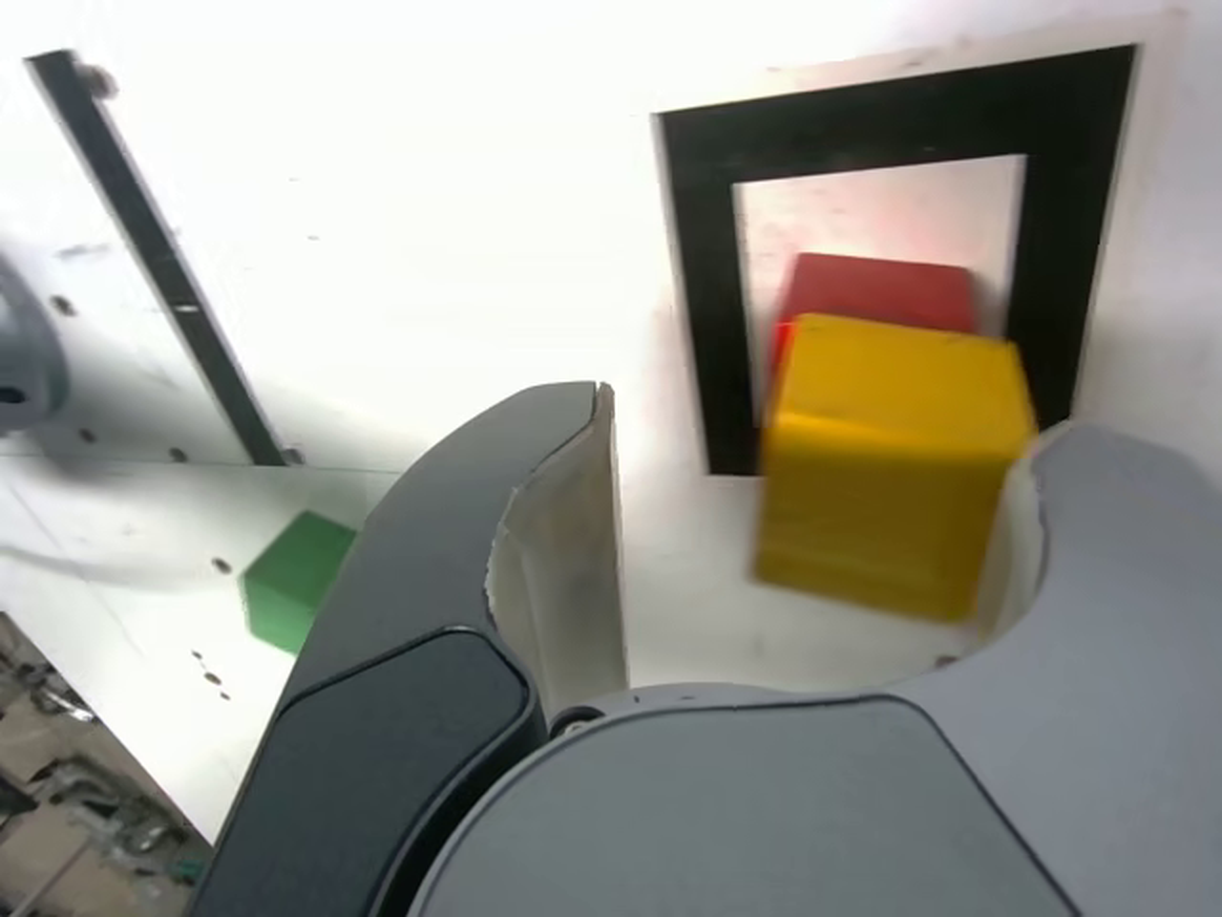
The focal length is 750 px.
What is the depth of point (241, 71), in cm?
20.3
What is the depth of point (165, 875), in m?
2.854
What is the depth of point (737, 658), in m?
0.281
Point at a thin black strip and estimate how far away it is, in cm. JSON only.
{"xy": [86, 125], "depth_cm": 23.0}
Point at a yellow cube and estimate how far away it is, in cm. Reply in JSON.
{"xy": [902, 425], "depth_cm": 11.7}
